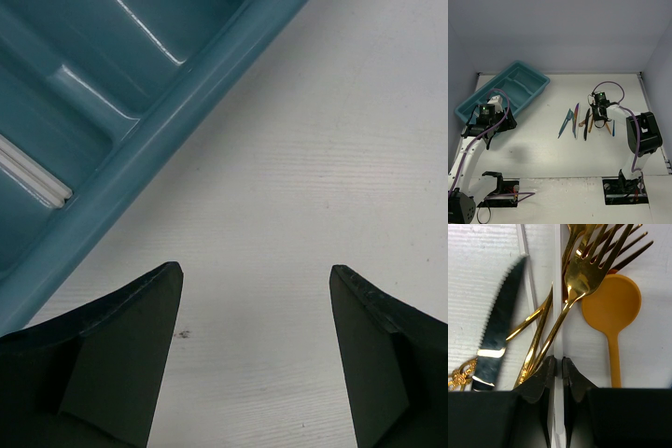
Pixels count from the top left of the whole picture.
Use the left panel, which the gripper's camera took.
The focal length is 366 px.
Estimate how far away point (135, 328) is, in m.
0.10
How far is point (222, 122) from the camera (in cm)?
27.5
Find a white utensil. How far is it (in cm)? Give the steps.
Location: (20, 169)
Endpoints: (7, 173), (24, 153)
Size in pixels = sqrt((24 - 7)^2 + (173 - 153)^2) = 26 px
Physical size: about 1.6 cm
Depth = focal length * physical size / size in pixels = 366 * 1.6 / 26 = 22.5 cm
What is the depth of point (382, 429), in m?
0.09
